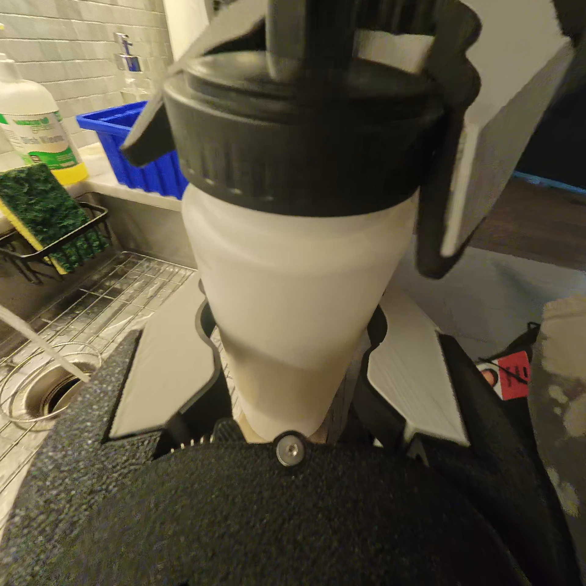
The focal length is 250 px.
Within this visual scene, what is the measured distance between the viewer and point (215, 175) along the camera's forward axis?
50mm

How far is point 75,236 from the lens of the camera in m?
0.39

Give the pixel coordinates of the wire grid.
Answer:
[110, 295]

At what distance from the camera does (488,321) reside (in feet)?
4.92

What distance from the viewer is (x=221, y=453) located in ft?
0.17

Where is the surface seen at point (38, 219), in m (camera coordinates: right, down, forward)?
(-0.384, -0.110, 0.371)

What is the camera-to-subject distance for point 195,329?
0.09 meters

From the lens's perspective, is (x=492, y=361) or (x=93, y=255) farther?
(x=93, y=255)

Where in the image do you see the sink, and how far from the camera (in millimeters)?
(152,222), 484 millimeters

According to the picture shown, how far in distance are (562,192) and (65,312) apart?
207.24 inches

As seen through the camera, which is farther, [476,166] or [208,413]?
[208,413]

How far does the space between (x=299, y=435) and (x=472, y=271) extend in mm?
2253

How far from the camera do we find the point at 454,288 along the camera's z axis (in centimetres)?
168.9

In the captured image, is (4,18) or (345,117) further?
(4,18)

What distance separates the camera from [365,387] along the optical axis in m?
0.07

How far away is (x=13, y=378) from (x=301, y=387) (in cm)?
49.9

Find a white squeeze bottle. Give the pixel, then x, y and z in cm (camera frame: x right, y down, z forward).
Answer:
[295, 269], at (0.1, -0.6, 5.9)

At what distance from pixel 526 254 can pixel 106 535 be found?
9.635ft

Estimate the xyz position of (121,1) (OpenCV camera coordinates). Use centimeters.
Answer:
(-38.3, -64.9, 54.8)

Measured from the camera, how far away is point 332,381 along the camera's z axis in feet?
0.37
